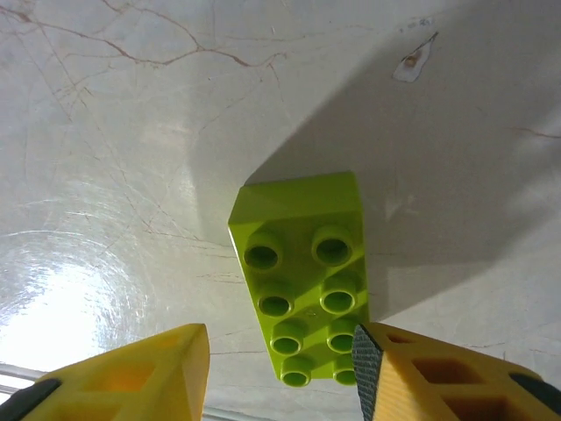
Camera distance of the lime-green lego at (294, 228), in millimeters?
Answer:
80 mm or so.
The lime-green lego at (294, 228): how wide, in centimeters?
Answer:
Best guess: 3.0 cm.
